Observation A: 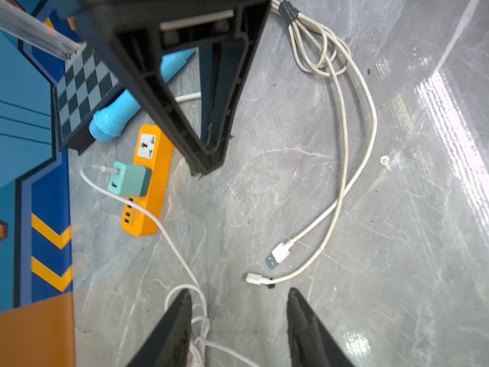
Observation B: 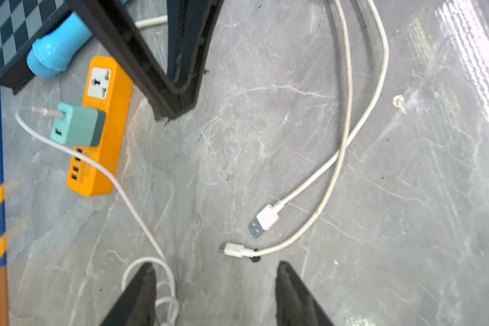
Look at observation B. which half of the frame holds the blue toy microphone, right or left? Left.
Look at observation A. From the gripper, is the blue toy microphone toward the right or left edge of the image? Left.
